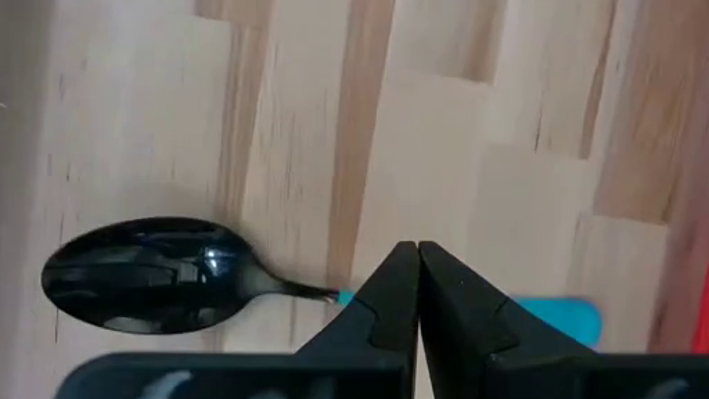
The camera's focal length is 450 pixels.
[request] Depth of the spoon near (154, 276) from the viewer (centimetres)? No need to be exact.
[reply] 15 cm
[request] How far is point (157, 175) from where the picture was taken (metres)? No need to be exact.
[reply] 0.16 m
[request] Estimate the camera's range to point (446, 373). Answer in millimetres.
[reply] 78 mm
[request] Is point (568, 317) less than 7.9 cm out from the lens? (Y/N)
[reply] N
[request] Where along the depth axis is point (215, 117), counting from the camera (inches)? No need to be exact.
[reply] 6 in
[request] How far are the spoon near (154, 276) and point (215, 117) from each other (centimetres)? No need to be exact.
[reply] 6 cm
